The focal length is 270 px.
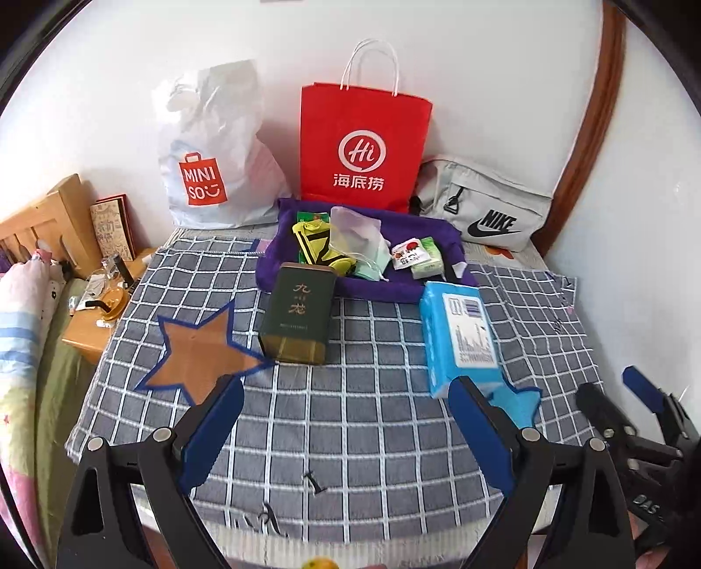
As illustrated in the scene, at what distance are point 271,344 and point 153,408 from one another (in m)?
0.186

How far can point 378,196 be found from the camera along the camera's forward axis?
1.655ft

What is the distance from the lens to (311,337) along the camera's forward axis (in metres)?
0.293

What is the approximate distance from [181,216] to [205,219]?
0.071 metres

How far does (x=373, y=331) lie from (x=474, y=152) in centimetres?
51.3

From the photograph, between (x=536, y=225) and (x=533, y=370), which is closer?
(x=533, y=370)

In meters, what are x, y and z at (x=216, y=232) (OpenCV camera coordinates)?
(-0.258, -0.143, 0.479)

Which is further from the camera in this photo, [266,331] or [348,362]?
[348,362]

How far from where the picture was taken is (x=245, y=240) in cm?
47.0

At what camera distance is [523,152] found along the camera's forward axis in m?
0.505

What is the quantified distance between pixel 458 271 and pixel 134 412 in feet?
1.804

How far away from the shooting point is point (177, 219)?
47.3 centimetres

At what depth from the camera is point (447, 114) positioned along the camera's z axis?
459mm

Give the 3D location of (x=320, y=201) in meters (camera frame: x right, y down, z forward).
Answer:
(-0.051, -0.209, 0.519)

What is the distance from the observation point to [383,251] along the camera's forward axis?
1.436 ft

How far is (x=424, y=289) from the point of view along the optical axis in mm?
388
